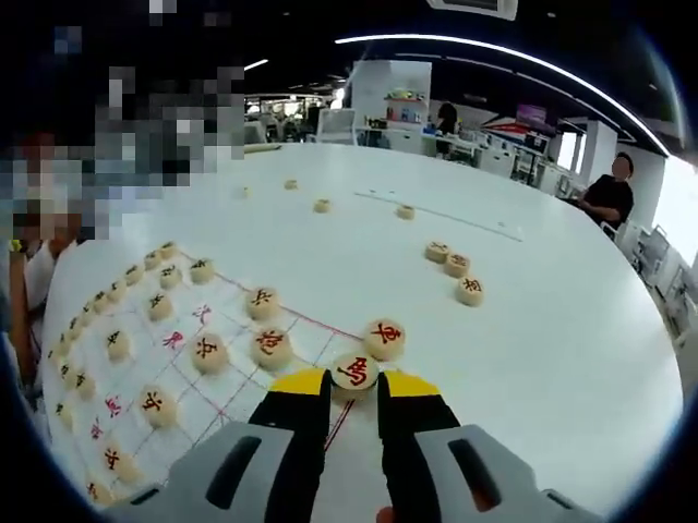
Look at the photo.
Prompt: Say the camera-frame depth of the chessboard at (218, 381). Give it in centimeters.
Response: It's about 11.7 cm away.

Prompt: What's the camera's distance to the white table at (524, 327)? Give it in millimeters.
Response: Roughly 156 mm from the viewpoint.

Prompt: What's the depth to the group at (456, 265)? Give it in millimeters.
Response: Approximately 209 mm.

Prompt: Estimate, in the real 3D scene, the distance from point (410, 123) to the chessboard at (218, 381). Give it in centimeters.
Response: ~396.7 cm

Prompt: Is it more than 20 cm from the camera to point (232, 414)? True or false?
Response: false

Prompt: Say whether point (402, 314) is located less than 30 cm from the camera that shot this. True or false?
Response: true

